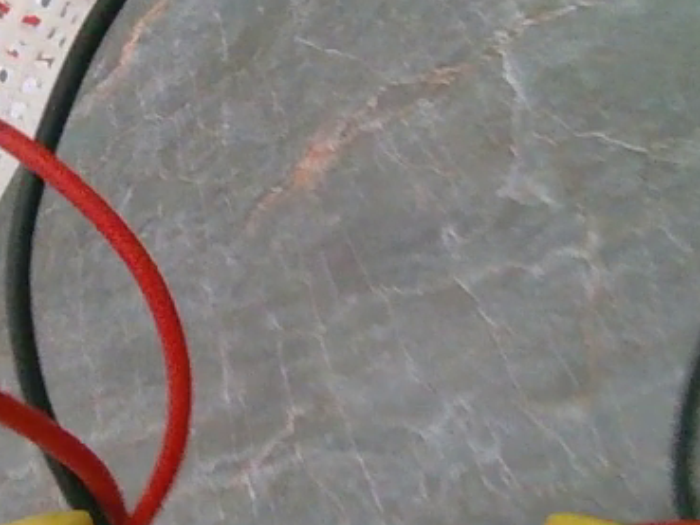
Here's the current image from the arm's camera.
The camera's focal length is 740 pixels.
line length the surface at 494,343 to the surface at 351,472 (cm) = 4.9
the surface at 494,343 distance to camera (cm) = 17.3
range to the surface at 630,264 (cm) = 16.1
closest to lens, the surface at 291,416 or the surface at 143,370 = surface at 291,416
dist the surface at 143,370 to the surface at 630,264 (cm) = 15.1
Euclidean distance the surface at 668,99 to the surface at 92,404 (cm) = 19.5
